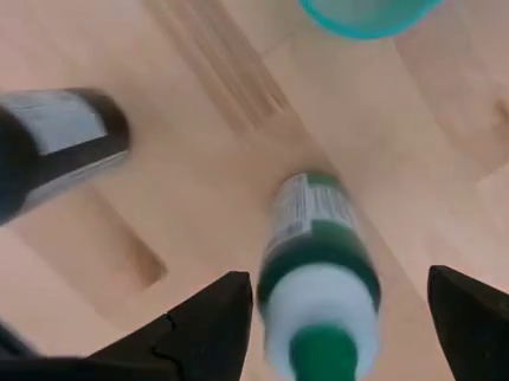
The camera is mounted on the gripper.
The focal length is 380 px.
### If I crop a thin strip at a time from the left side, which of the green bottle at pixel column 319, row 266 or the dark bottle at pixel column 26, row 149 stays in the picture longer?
the green bottle

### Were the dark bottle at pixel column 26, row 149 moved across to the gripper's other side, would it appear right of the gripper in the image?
yes

